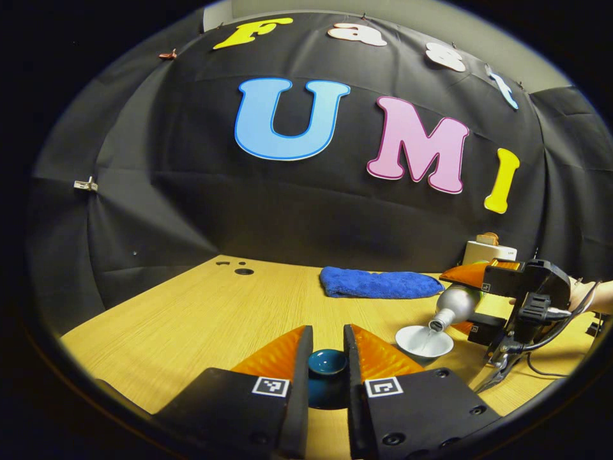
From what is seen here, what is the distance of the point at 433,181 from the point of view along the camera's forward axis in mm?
542

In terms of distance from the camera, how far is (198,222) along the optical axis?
595 mm

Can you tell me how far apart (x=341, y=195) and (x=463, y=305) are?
18.13 inches

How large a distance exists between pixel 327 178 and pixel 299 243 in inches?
9.32

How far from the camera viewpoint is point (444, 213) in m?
0.572

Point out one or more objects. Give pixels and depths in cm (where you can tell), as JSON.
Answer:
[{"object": "wooden table", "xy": [208, 319], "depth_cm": 27.3}, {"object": "folded blue towel", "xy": [381, 283], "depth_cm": 47.1}, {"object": "open teacup", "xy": [424, 342], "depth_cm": 19.3}, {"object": "silver water bottle", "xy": [455, 305]}, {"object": "white box", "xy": [490, 251], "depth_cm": 47.8}, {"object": "teal teacup lid", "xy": [327, 362], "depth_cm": 9.3}]

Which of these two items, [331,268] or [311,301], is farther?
[331,268]

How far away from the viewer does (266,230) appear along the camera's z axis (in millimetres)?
615

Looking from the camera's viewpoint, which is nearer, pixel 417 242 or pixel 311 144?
pixel 311 144

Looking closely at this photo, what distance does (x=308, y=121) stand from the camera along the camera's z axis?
504 millimetres

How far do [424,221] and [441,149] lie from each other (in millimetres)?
285

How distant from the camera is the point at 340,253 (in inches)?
24.80

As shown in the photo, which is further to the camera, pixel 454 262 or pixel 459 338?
pixel 454 262

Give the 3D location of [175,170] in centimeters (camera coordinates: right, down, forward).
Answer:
(-41.1, -20.9, 51.9)

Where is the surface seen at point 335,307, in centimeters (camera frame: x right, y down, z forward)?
(5.6, 17.7, 38.1)

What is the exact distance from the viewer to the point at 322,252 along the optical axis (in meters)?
0.631

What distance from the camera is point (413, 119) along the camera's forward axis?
498 mm

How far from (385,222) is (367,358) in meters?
0.561
